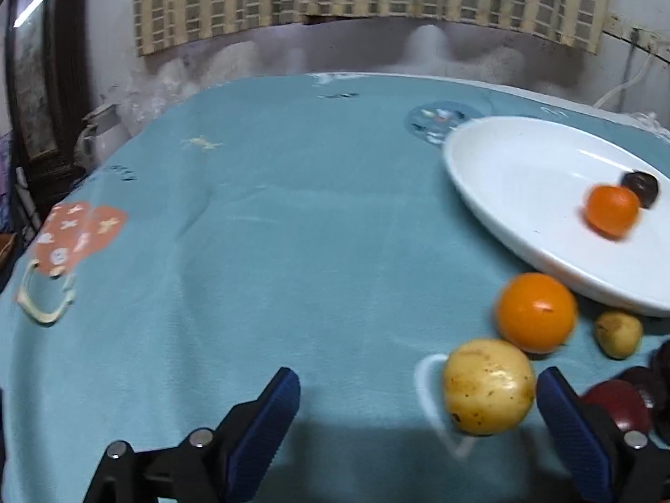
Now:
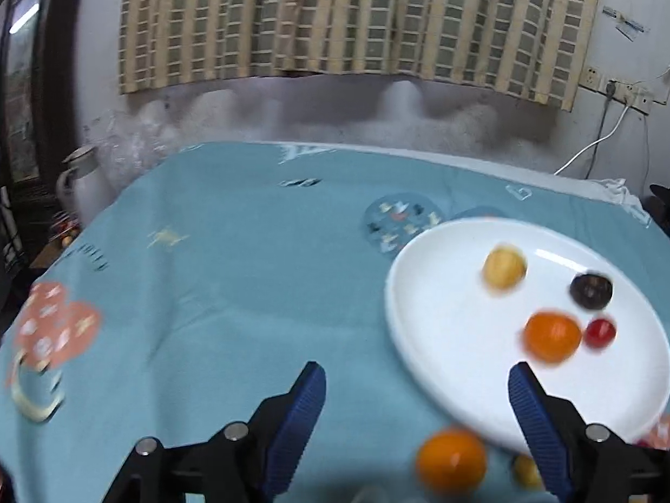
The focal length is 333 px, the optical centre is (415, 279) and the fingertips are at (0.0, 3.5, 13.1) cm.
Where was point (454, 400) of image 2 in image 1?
[531, 244]
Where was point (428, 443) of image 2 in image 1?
[506, 288]
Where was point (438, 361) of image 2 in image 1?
[503, 221]
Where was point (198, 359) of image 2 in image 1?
[236, 229]
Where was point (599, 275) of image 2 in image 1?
[645, 173]
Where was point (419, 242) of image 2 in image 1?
[471, 128]
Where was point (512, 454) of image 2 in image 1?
[596, 311]
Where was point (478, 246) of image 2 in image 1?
[526, 138]
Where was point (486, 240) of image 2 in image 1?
[533, 135]
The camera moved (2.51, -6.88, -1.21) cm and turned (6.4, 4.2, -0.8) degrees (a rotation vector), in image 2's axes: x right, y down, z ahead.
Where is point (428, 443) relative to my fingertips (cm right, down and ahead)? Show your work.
Match in image 1: (506, 288)
Lens distortion: too large to triangulate
Estimated depth ≈ 16.3 cm
Right of the camera ≈ 0.7 cm
Down from the camera ≈ 8.8 cm
Offset = (right, down, depth) − fingertips = (0.7, 8.8, 16.3) − (0.0, 3.5, 13.1) = (0.7, 5.3, 3.2) cm
If I closed now, would that point be between the fingertips? no
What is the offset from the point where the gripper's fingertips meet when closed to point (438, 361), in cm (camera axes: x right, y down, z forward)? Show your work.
Match in image 1: (503, 221)
Lens distortion: small
With the camera's turn undone = (503, 221) rotated by (-6.4, -4.2, 0.8) degrees = (477, 260)
Parallax in y = 260 − 361 = -101 px
Pixels from centre = 260 − 279 = -19 px
Depth = (focal length × move down − pixels from centre × move ahead) / parallax = (333 × (-6.88) − (-19) × (-1.21)) / (-101) = (-2291.04 − 22.99) / (-101) = -2314.03 / (-101) = 22.9 cm
Right of the camera ≈ 1.6 cm
Down from the camera ≈ 5.8 cm
Offset = (right, down, depth) − fingertips = (1.6, 5.8, 22.9) − (0.0, 3.5, 13.1) = (1.6, 2.3, 9.8) cm
If I closed now, would that point be between the fingertips? no
